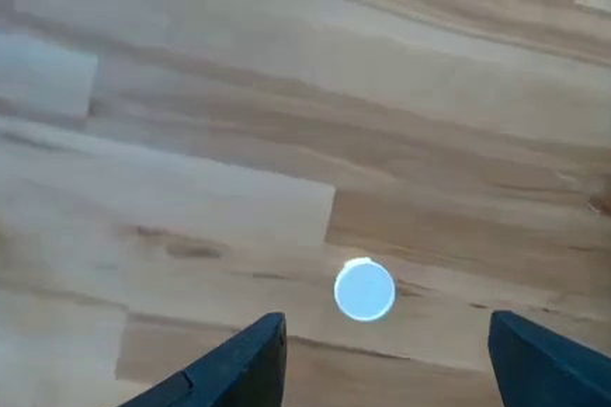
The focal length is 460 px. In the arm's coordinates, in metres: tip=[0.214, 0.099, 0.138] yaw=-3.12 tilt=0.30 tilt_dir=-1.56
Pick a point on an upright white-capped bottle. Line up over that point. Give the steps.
Upright white-capped bottle: at (364, 291)
Going straight down, the gripper lands at: (374, 281)
Error right in the image ≈ -0.005 m
Error up in the image ≈ -0.005 m
Image right, in the arm's axes = (cos(yaw), sin(yaw)) = (cos(-3.12), sin(-3.12)) = (-1.000, -0.022)
Image up, in the arm's axes = (-sin(yaw), cos(yaw)) = (0.022, -1.000)
Move = error right × image right + error up × image up = -0.005 × (-1.000, -0.022) + (-0.005) × (0.022, -1.000) = (0.005, 0.005) m
Target = tip + move = (0.214, 0.099) + (0.005, 0.005) = (0.219, 0.104) m
Distance to move = √(0.005² + 0.005²) = 0.007 m
Already lined up (within 0.02 m)? 0.007 < 0.02, so yes
